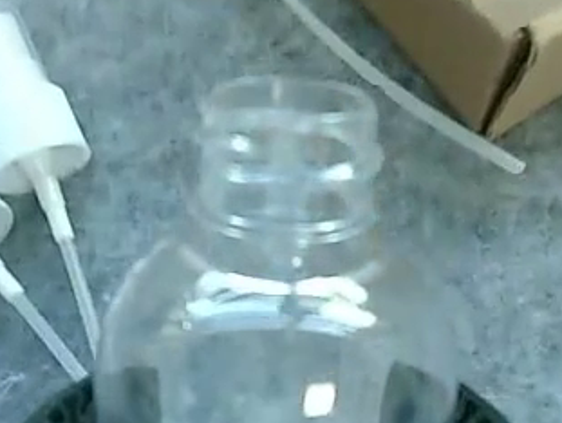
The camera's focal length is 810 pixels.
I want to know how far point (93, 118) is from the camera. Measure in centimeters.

~19.7cm.

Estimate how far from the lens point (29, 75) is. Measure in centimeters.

~18.1cm.

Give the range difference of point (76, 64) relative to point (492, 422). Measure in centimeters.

~9.4cm.

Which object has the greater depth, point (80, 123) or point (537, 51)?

Point (80, 123).

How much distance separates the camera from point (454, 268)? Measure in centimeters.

~17.9cm.

